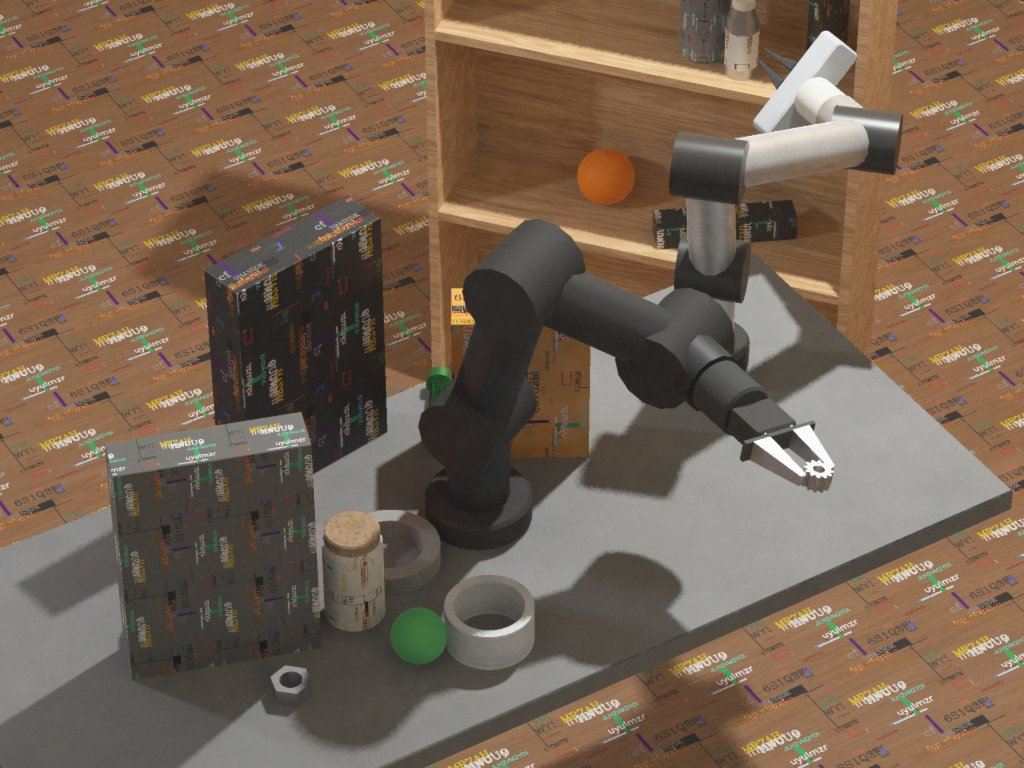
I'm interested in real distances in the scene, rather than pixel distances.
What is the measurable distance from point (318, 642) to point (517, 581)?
0.724 feet

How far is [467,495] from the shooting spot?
12.978ft

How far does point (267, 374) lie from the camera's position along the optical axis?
393.2 centimetres

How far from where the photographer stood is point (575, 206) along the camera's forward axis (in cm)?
506.3

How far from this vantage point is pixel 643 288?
17.157 ft

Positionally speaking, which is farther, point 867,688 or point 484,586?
point 867,688

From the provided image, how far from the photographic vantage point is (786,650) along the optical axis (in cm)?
483.9

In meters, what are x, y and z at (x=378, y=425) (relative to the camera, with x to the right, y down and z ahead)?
(-0.151, 0.047, 4.111)

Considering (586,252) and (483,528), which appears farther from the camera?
(586,252)

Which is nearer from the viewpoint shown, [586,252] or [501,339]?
[501,339]

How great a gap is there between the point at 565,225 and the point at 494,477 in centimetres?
113.7

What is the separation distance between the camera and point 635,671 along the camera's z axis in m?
3.866

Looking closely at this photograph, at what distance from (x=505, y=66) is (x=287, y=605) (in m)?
1.443

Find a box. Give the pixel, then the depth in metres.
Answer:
(215,544), 3.730 metres

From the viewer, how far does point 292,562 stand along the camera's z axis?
3772mm

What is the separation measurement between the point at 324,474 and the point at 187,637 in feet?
1.120

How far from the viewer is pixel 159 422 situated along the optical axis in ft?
17.053

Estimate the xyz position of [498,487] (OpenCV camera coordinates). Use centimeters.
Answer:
(-1.5, 11.2, 395.7)
